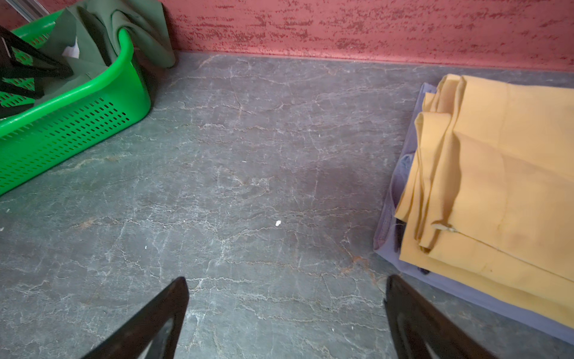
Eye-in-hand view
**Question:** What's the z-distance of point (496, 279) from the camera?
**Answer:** about 150 millimetres

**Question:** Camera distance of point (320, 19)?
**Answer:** about 332 millimetres

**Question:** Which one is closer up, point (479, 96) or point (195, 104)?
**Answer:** point (479, 96)

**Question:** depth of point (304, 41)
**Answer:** about 371 millimetres

